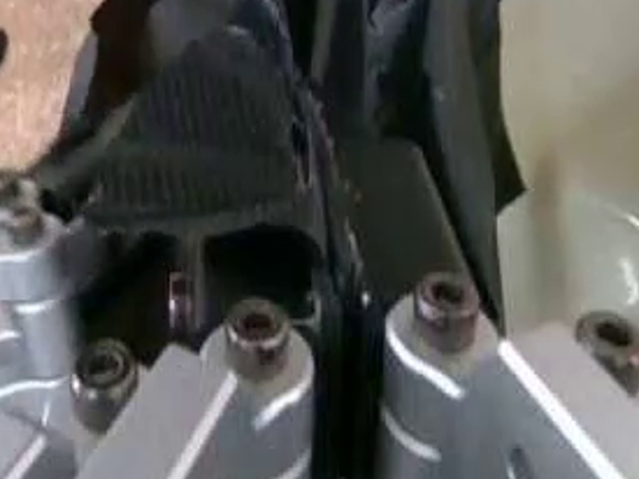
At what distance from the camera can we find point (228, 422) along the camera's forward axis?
0.077 metres

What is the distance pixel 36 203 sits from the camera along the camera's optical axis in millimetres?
111

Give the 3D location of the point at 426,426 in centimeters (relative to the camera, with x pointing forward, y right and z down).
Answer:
(9.1, 1.2, 1.6)

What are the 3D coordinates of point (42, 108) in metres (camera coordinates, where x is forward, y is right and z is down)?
(0.550, -0.210, -0.074)

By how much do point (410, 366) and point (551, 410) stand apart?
18 millimetres

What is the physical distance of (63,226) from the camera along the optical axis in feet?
0.362

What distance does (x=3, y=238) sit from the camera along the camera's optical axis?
10.8 cm

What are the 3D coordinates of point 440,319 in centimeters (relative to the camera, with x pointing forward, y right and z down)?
(8.9, 1.3, 0.7)

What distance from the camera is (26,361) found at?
0.379 feet

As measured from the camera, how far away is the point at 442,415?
89 millimetres

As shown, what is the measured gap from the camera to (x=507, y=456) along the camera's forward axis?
0.082 metres

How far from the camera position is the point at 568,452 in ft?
0.238

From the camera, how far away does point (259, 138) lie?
116mm
